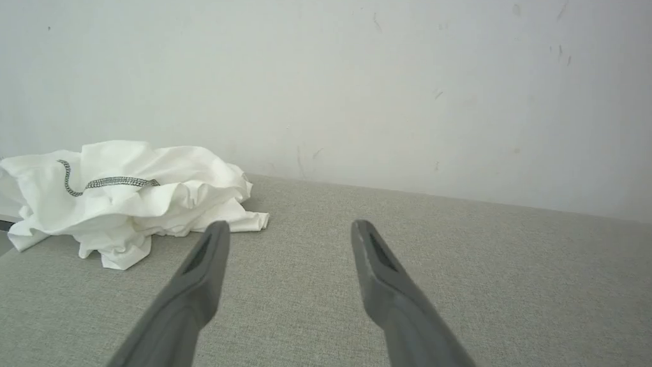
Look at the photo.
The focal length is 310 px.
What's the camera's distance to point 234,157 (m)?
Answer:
0.659 m.
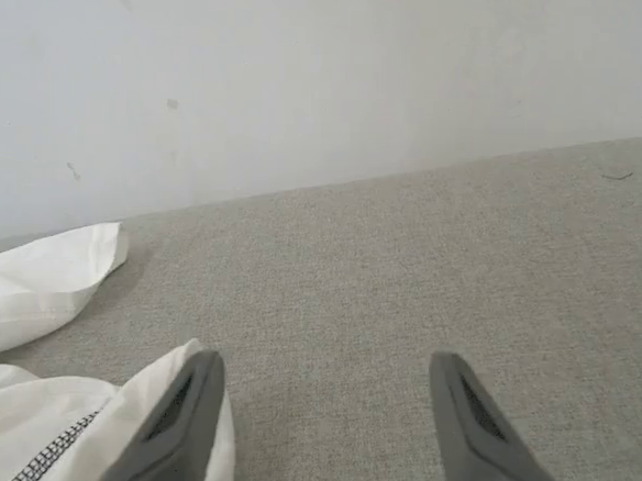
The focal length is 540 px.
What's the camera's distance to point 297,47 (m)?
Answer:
0.485 m.
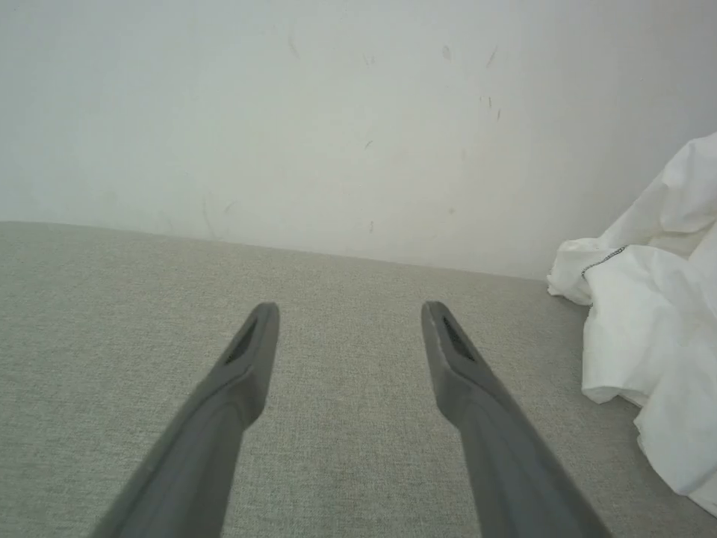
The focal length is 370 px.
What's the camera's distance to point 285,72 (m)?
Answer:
0.485 m.
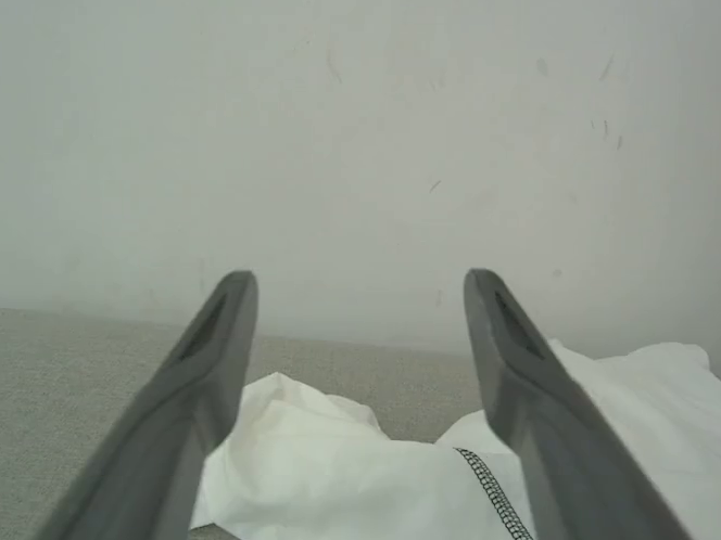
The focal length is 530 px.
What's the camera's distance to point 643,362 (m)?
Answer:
0.483 m.
